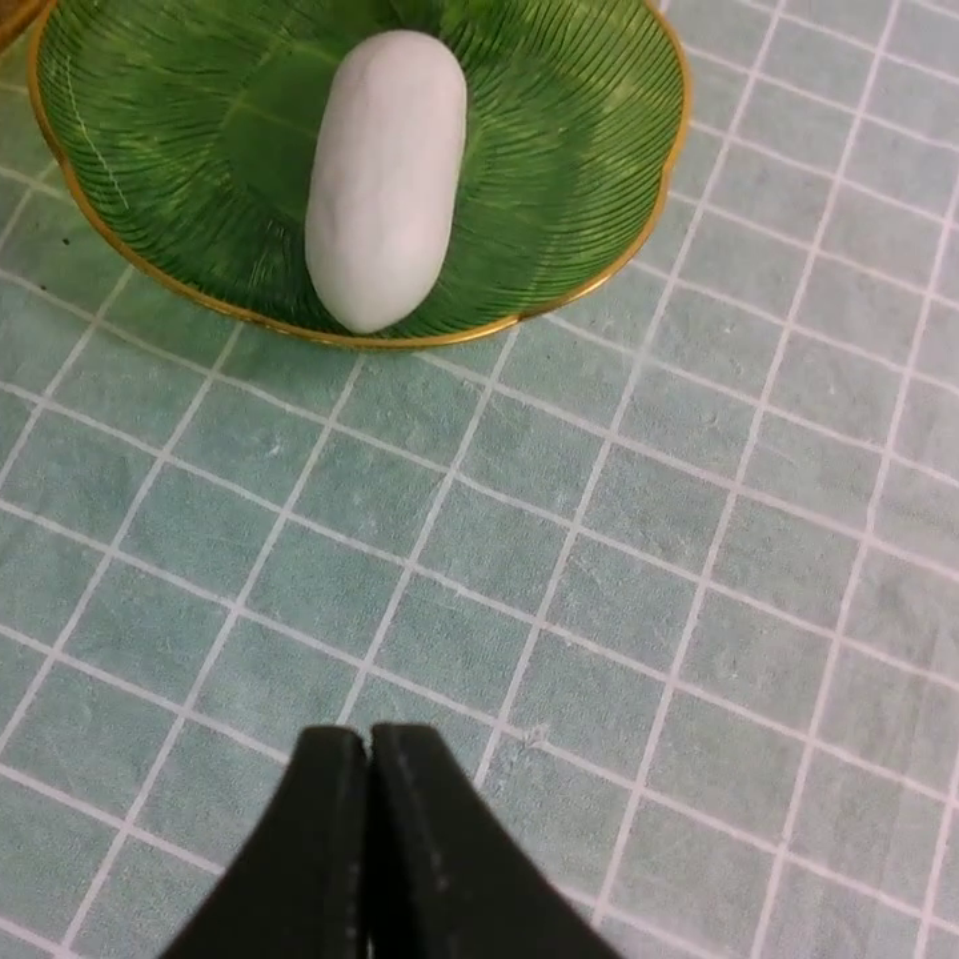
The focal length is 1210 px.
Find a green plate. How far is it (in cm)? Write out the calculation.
Location: (180, 84)
Endpoints: (64, 173), (667, 173)
Size in pixels = 667 - 64 = 603 px
Real size ≈ 22.4 cm
Distance from the camera = focal length · real size / size in pixels = 1210 · 22.4 / 603 = 44.9 cm
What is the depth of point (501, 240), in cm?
47.7
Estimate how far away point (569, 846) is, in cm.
38.1
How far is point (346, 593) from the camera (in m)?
0.413
